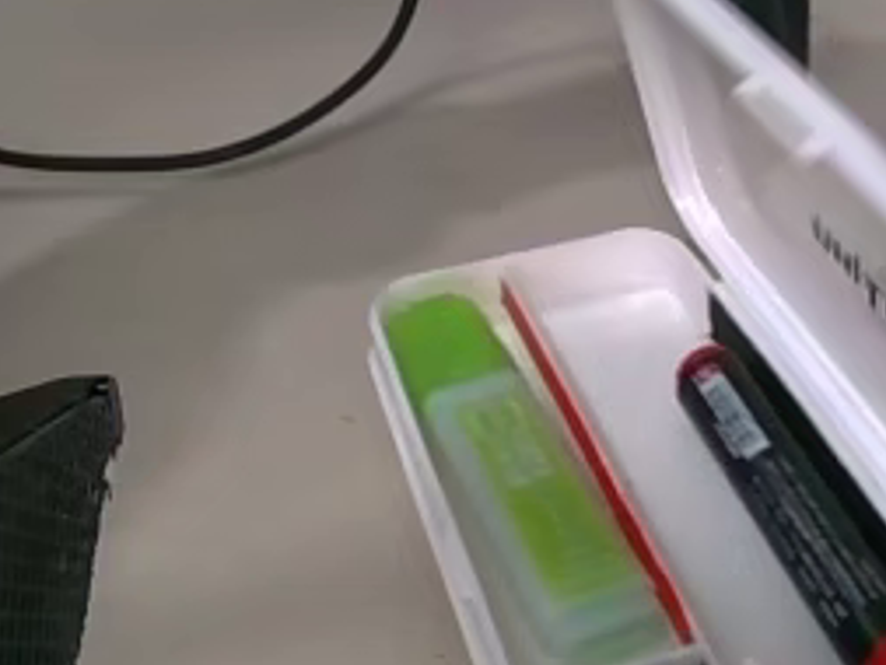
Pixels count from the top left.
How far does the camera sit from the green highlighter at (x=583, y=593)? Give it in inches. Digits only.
11.0
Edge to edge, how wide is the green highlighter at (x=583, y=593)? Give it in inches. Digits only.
1.0
